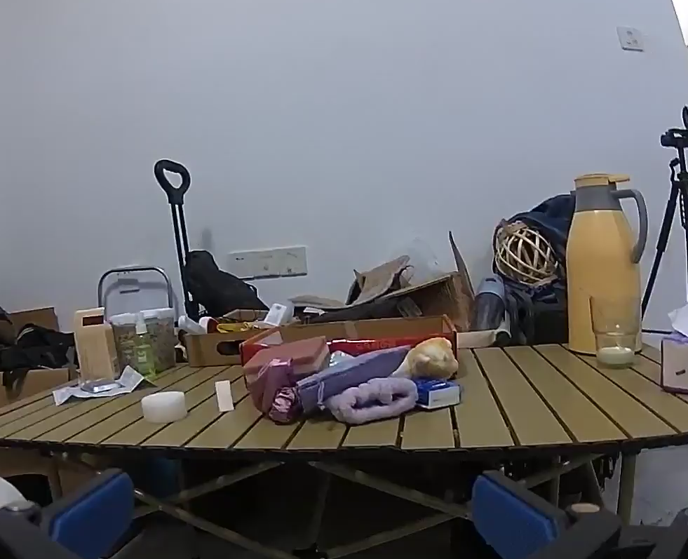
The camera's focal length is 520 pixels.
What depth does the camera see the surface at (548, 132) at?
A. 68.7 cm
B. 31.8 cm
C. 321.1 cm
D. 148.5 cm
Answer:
D
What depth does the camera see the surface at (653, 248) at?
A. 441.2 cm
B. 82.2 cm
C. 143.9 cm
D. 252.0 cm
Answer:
C
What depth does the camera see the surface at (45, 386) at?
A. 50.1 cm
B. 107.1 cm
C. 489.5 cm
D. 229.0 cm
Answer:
B
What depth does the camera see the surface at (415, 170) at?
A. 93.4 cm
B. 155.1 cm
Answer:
B
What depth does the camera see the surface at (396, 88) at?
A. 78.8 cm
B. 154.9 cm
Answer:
B
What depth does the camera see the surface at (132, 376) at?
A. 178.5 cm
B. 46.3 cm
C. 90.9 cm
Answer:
C
